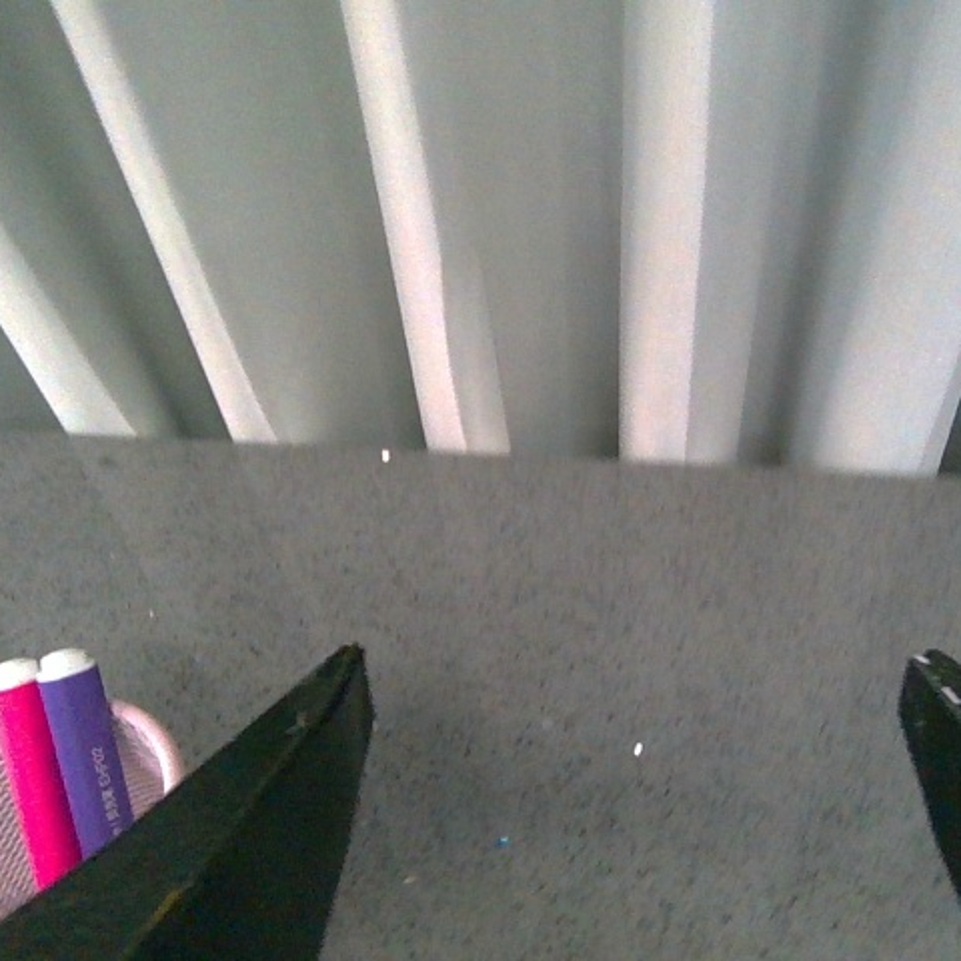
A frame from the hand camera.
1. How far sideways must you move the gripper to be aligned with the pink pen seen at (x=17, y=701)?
18.3 centimeters to the left
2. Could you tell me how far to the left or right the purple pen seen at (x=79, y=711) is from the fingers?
16.6 centimeters to the left
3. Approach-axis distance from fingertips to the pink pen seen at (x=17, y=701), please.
About 11.0 centimeters
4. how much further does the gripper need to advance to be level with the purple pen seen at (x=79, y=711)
About 11.3 centimeters
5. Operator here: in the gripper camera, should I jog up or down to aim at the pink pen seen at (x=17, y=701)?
Down
